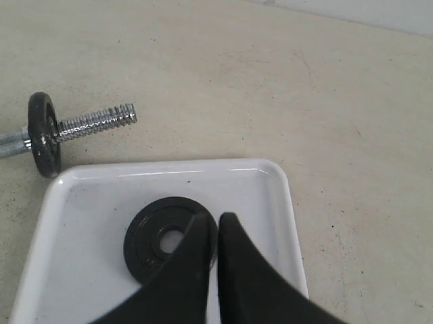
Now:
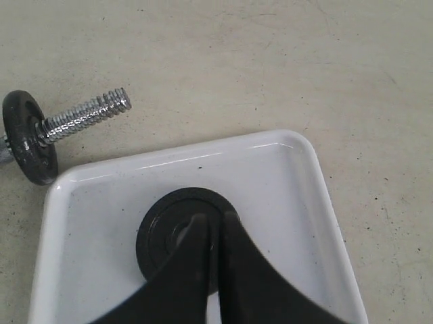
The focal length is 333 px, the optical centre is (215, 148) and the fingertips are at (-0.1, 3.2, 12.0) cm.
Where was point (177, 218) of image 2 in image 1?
[164, 221]
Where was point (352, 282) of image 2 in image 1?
[305, 293]
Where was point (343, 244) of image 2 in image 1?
[301, 260]
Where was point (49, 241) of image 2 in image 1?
[45, 228]
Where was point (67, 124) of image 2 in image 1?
[80, 127]
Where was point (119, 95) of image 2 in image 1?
[129, 109]
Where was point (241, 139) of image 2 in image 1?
[227, 161]
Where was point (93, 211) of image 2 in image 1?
[88, 207]
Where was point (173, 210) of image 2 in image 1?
[161, 215]
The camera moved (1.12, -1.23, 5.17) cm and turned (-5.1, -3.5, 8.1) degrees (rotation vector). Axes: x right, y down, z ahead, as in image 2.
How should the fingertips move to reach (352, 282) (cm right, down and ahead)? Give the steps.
Same point in image 1: (305, 293)
Lens distortion: small
With the camera's turn undone = (305, 293) rotated by (5.1, 3.5, -8.1) degrees = (341, 246)
Disparity in y = 246 - 282 = -36 px
Pixels from centre = 246 - 148 = 98 px
Depth = (focal length * move down - pixels from centre * move ahead) / disparity = (333 * (-1.23) - 98 * 5.17) / (-36) = (-409.59 - 506.66) / (-36) = -916.25 / (-36) = 25.5 cm
Right of the camera = (x - centre x) * depth / focal length = (352 - 215) * 25.5 / 333 = 10.5 cm
Down from the camera = (y - centre y) * depth / focal length = (282 - 148) * 25.5 / 333 = 10.3 cm
Offset = (right, down, depth) - fingertips = (10.5, 10.3, 25.5) - (-0.1, 3.2, 12.0) = (10.6, 7.1, 13.5) cm
Is that point where the fingertips would close? no
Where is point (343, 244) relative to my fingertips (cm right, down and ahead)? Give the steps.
Same point in image 1: (301, 260)
Lens distortion: small
With the camera's turn undone = (301, 260) rotated by (5.1, 3.5, -8.1) degrees = (334, 215)
Disparity in y = 215 - 244 = -29 px
Pixels from centre = 215 - 148 = 67 px
Depth = (focal length * move down - pixels from centre * move ahead) / disparity = (333 * (-1.23) - 67 * 5.17) / (-29) = (-409.59 - 346.39) / (-29) = -755.98 / (-29) = 26.1 cm
Right of the camera = (x - centre x) * depth / focal length = (343 - 215) * 26.1 / 333 = 10.0 cm
Down from the camera = (y - centre y) * depth / focal length = (244 - 148) * 26.1 / 333 = 7.5 cm
Offset = (right, down, depth) - fingertips = (10.0, 7.5, 26.1) - (-0.1, 3.2, 12.0) = (10.1, 4.3, 14.1) cm
Is that point where the fingertips would close? no
